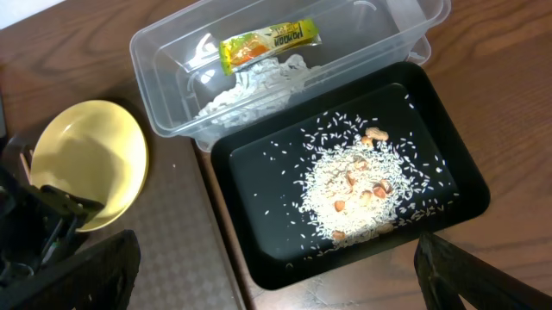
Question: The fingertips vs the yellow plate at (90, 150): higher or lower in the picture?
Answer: Lower.

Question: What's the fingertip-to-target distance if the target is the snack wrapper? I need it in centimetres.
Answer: 32.4 centimetres.

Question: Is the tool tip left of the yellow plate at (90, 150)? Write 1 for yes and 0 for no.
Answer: 0

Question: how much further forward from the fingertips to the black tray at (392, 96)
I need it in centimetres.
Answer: 28.5 centimetres.

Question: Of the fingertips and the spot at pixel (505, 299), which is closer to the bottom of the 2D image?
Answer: The spot at pixel (505, 299).

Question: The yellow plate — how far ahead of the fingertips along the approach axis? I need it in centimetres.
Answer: 30.8 centimetres.

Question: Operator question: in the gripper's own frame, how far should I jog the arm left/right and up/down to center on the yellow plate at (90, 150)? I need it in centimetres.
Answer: Left 27.6 centimetres, down 9.7 centimetres.

